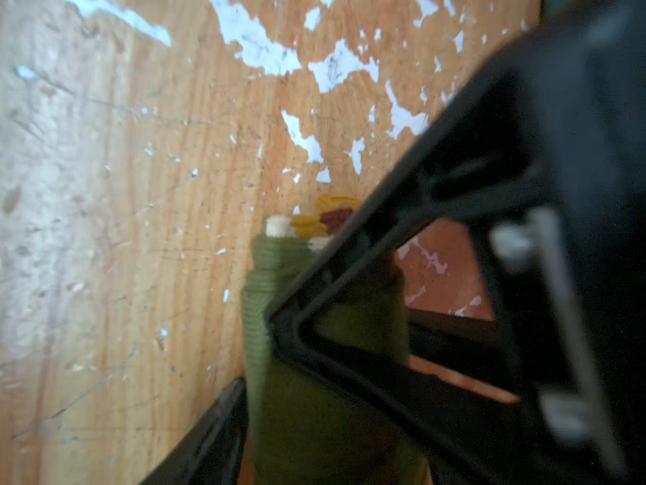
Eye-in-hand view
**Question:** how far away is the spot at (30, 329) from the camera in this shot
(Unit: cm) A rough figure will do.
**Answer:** 8cm

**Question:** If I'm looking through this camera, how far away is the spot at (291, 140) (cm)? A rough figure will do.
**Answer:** 11cm

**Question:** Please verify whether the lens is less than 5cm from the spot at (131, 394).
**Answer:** No

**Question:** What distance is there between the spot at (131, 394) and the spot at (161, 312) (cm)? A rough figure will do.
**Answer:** 3cm

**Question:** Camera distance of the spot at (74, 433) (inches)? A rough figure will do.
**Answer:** 4in

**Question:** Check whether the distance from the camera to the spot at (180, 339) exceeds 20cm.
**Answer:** No

